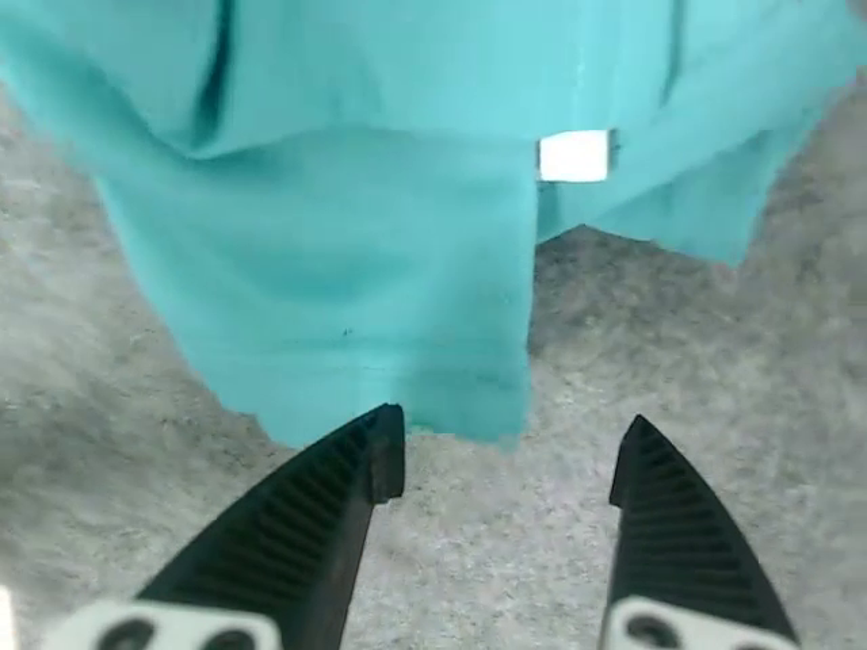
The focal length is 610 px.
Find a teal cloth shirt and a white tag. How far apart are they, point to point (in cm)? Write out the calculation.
Teal cloth shirt: pixel (329, 210), depth ≈ 12.8 cm
White tag: pixel (573, 156), depth ≈ 12.3 cm
Difference across the image ≈ 5.1 cm
Depth difference = 12.8 - 12.3 = 0.5 cm
Distance = √(difference across the image² + depth difference²) = √(5.1² + 0.5²) = 5.1 cm
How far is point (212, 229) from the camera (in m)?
0.136
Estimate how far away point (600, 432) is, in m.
0.168
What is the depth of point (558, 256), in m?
0.143
